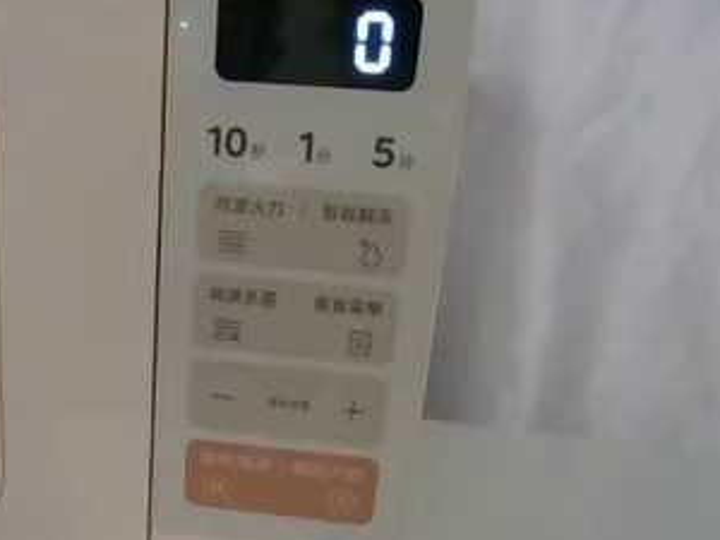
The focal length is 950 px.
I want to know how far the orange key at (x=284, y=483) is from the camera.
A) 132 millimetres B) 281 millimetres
B)
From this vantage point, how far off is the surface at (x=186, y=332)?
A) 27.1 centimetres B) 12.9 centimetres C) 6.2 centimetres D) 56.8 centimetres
A)
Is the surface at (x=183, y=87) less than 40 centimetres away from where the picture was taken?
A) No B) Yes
B)
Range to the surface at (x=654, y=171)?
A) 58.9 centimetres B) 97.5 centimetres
A)
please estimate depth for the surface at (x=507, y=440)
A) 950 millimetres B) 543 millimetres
B)
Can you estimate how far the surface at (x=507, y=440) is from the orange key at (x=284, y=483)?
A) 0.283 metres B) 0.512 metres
A)
